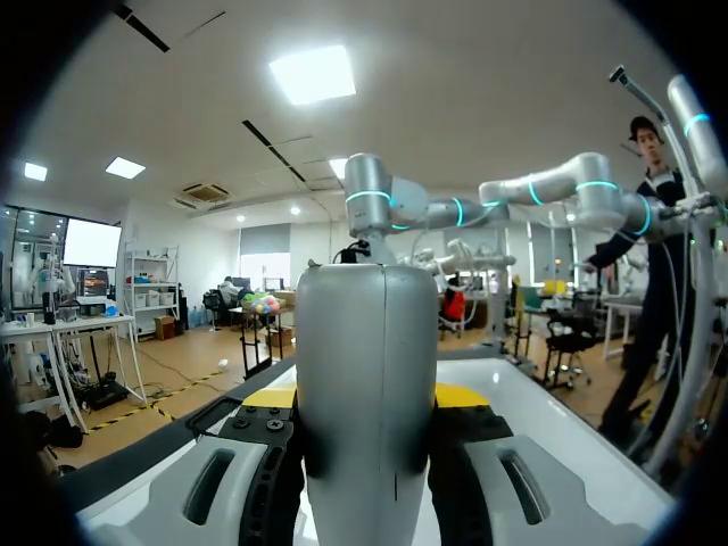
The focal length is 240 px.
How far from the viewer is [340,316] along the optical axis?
0.071m

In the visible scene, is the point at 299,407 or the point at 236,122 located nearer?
the point at 299,407

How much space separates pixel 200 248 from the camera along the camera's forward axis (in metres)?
4.379

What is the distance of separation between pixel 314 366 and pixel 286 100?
2.369m

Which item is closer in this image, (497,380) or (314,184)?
(497,380)

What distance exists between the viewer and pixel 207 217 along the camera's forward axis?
430.8cm

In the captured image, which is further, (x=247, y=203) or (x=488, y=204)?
(x=247, y=203)

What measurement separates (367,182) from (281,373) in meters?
0.503

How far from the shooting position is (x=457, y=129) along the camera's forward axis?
210.4 cm

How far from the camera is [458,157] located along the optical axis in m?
2.742

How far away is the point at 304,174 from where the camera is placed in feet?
10.720

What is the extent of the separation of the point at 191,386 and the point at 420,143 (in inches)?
142.46

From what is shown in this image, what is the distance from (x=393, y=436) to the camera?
68 mm

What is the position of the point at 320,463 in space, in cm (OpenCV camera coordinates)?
(-1.9, 6.8, 7.0)

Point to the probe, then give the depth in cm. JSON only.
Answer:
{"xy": [366, 377], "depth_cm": 7.0}

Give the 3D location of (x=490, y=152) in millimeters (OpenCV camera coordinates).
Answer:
(1545, -1644, 2484)

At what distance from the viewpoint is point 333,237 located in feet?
16.461

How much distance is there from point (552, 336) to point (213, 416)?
2492 mm
